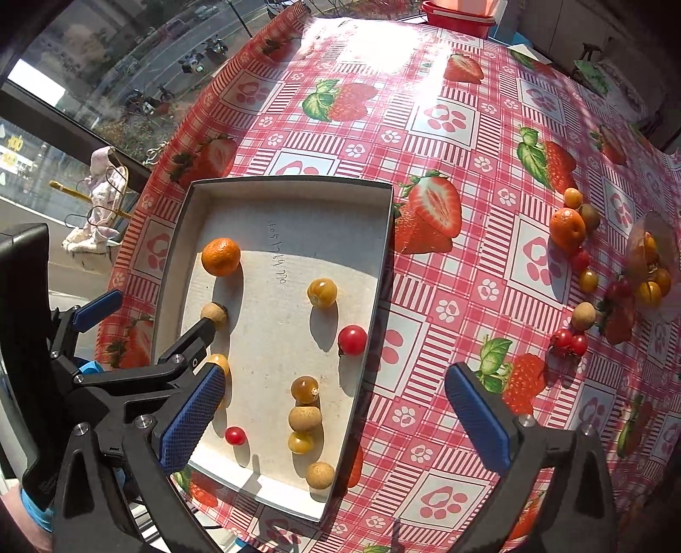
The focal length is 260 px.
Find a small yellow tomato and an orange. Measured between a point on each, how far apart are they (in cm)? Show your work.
Small yellow tomato: pixel (322, 290), depth ≈ 19.8 cm
Orange: pixel (221, 258), depth ≈ 21.4 cm
Difference across the image ≈ 9.5 cm
Depth difference = 21.4 − 19.8 = 1.6 cm
Distance = √(difference across the image² + depth difference²) = √(9.5² + 1.6²) = 9.6 cm
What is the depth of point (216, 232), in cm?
25.2
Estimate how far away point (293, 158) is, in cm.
25.1
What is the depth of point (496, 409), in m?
0.072
